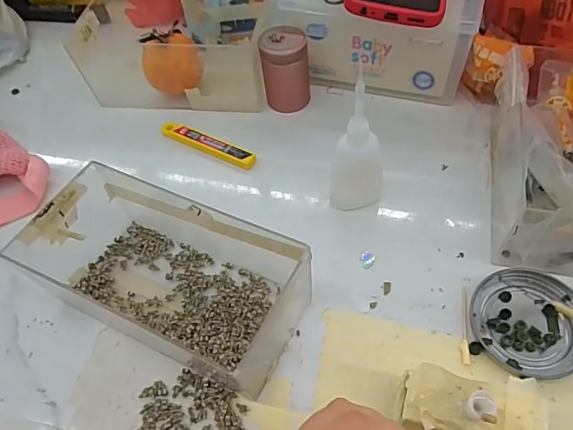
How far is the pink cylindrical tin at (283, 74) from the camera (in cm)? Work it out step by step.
Opposite edges: (280, 25), (289, 113)
Real size ≈ 8.5 cm
Size in the image = √((289 - 280)² + (113 - 25)²) = 88 px
Focal length ≈ 430 px
Distance from the camera = focal length · real size / size in the image = 430 · 8.5 / 88 = 41.5 cm
